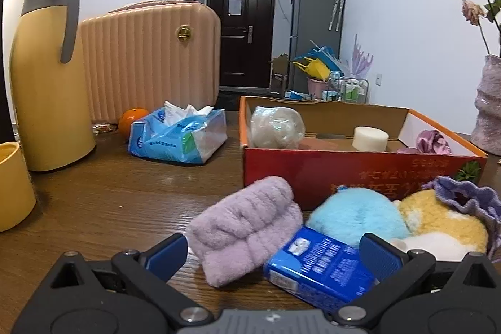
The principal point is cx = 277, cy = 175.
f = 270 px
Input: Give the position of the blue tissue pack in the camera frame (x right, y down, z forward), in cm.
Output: (3.2, 7.0, 17.5)
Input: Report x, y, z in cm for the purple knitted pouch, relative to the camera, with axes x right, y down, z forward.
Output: (17.2, 2.7, 19.6)
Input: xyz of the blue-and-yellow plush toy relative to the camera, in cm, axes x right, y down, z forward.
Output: (11.3, 4.8, 21.7)
